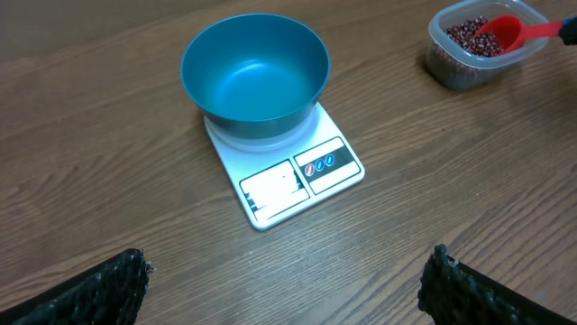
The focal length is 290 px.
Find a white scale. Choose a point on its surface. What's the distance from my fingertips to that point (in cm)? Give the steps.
Where the fingertips would meet: pixel (286, 267), depth ≈ 9.5 cm
White scale: pixel (291, 168), depth ≈ 35.7 cm
Ahead = object depth - fingertip depth = 35.7 - 9.5 = 26.2 cm
Right of the fingertips ≈ 0.4 cm
Down from the fingertips ≈ -2.8 cm
Straight-line distance = √(ahead² + right² + down²) = √(26.2² + 0.4² + (-2.8)²) = 26.4 cm
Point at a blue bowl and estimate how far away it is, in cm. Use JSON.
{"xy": [255, 69], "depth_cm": 40.1}
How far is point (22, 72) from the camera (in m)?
0.463
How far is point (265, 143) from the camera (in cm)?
35.0
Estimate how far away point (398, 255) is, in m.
0.328
